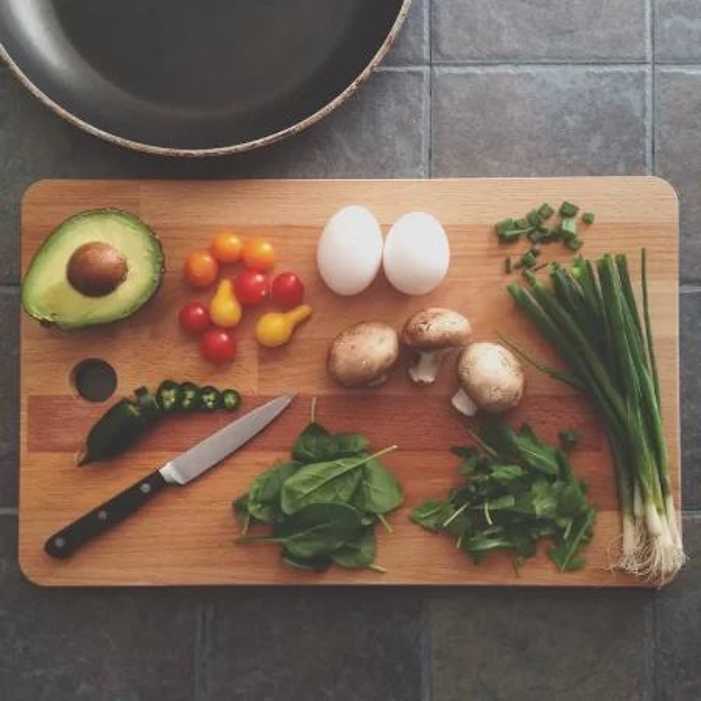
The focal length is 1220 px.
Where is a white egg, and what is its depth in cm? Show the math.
Location: (349, 250)
Edges: (343, 293), (357, 206)
Apparent size = √((357 − 343)² + (293 − 206)²) = 88 px
Real size ≈ 5.8 cm
Depth = focal length × real size ÷ apparent size = 1220 × 5.8 ÷ 88 = 80.4 cm
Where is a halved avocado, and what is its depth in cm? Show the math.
Location: (94, 270)
Edges: (22, 306), (156, 239)
Apparent size = √((156 − 22)² + (306 − 239)²) = 150 px
Real size ≈ 9.7 cm
Depth = focal length × real size ÷ apparent size = 1220 × 9.7 ÷ 150 = 78.9 cm
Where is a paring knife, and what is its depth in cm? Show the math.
Location: (165, 477)
Edges: (47, 552), (293, 396)
Apparent size = √((293 − 47)² + (552 − 396)²) = 291 px
Real size ≈ 19.7 cm
Depth = focal length × real size ÷ apparent size = 1220 × 19.7 ÷ 291 = 82.6 cm
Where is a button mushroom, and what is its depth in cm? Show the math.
Location: (433, 340)
Edges: (412, 379), (450, 312)
Apparent size = √((450 − 412)² + (379 − 312)²) = 77 px
Real size ≈ 5.1 cm
Depth = focal length × real size ÷ apparent size = 1220 × 5.1 ÷ 77 = 80.8 cm
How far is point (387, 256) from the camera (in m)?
0.80
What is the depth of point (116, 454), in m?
0.83
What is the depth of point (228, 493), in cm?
83.2
